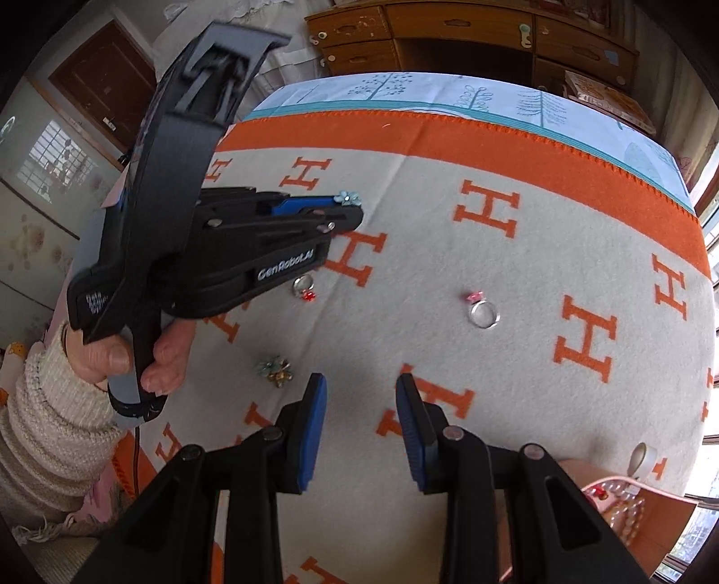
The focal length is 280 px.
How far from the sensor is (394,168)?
21.3cm

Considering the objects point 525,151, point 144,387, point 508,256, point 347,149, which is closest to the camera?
point 144,387

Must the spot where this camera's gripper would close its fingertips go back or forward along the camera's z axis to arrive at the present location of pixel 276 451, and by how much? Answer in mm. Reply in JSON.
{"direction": "back", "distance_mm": 54}

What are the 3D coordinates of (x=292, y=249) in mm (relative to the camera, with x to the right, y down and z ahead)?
(-28, -25, 110)

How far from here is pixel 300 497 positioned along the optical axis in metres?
0.145

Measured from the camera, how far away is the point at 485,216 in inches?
6.84

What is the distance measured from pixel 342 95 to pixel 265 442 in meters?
0.403

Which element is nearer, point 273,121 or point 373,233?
point 373,233

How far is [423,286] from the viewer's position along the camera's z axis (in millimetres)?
170

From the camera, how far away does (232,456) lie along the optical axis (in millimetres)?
73

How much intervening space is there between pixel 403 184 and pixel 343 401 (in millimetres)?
169

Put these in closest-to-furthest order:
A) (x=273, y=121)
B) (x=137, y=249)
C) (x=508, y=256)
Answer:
(x=137, y=249), (x=508, y=256), (x=273, y=121)

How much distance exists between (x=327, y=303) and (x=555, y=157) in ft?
0.784

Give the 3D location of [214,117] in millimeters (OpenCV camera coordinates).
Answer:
(-47, -62, 63)

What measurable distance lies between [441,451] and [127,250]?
11.9cm

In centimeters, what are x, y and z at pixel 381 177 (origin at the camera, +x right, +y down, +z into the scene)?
(1.8, -11.2, 21.3)

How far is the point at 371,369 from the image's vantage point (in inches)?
6.38

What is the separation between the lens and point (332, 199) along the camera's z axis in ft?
0.625

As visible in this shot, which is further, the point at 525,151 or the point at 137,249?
the point at 525,151

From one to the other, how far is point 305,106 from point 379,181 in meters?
0.231

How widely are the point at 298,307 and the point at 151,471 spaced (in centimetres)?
24.2

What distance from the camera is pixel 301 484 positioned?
67mm

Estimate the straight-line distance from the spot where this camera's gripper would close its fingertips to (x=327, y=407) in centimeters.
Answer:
4.6

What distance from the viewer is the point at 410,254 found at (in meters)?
0.181

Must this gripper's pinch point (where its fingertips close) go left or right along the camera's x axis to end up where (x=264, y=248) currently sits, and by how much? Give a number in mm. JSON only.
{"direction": "left", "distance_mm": 38}

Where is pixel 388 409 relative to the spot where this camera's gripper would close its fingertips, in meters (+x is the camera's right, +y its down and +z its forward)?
(0.015, 0.021, 0.022)

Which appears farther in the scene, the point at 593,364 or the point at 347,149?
the point at 347,149
